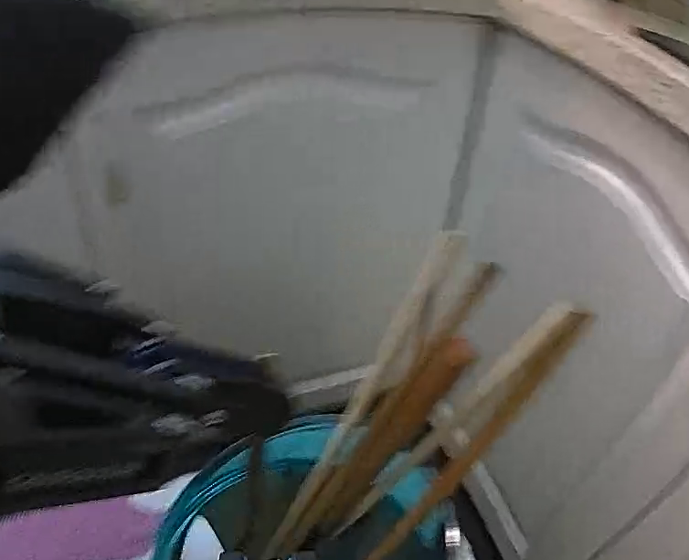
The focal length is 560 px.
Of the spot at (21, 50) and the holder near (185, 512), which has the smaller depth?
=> spot at (21, 50)
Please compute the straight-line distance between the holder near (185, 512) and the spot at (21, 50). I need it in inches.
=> 7.7
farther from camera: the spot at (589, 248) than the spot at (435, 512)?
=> Yes.
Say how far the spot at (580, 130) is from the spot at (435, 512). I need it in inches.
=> 17.9
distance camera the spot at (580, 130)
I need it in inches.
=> 20.8
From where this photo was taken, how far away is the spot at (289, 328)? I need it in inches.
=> 32.0
